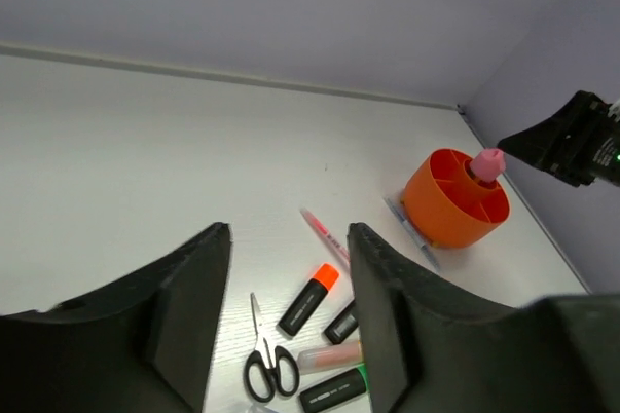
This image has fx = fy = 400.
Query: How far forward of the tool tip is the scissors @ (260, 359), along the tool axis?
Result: 42 mm ahead.
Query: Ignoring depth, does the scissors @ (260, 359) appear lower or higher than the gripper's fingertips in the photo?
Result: The scissors @ (260, 359) is lower in the photo.
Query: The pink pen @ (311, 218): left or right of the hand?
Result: Confirmed: right.
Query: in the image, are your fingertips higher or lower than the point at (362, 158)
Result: In the image, the fingertips appear lower than the point at (362, 158).
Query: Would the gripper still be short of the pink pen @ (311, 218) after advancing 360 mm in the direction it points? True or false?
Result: False.
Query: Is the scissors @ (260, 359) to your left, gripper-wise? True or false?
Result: True.
